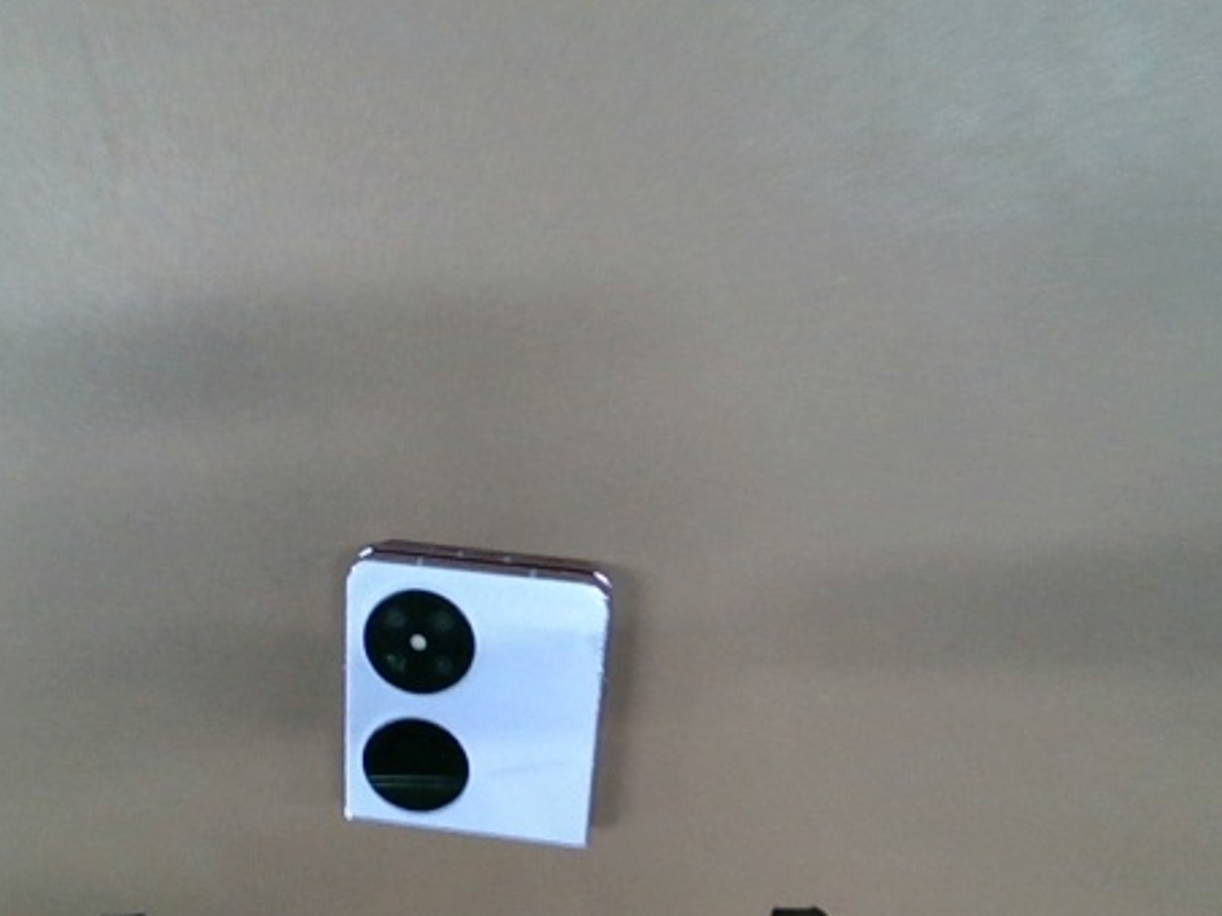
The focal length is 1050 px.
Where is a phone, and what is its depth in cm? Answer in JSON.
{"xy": [475, 695], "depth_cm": 29.3}
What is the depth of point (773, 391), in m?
0.273
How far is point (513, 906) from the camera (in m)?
0.335
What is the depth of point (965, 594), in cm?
28.3
